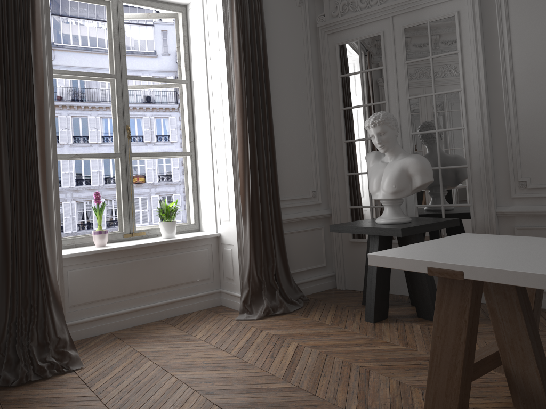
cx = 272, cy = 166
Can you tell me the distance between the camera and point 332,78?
485 cm

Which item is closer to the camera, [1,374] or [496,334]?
[496,334]

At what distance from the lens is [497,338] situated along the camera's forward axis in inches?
90.7

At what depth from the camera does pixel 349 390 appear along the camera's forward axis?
2.54 metres

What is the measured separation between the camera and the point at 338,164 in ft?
15.8

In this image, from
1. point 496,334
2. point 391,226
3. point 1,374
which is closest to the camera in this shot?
point 496,334

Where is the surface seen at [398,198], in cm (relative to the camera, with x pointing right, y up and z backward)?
(99, -25, -373)

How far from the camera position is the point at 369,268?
3781 millimetres

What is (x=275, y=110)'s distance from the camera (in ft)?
15.2

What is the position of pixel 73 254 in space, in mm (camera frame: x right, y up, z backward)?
(-1571, -693, -3708)

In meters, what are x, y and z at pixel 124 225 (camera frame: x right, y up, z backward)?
(-1.36, -0.54, -4.33)

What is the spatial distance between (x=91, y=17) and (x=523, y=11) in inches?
231

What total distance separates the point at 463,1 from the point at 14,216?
3910mm

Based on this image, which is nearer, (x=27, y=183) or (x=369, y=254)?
(x=369, y=254)

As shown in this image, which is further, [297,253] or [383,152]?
[297,253]

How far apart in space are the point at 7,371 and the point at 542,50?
4469 mm

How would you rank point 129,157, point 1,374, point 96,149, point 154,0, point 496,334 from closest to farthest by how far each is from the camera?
point 496,334 → point 1,374 → point 129,157 → point 154,0 → point 96,149

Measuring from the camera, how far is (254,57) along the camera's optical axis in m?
4.36

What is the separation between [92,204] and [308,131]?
3796 millimetres

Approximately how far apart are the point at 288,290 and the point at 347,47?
8.06ft

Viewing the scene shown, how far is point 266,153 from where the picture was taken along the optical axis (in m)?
4.35

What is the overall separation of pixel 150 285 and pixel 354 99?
2610 mm

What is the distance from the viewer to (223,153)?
4.41 meters
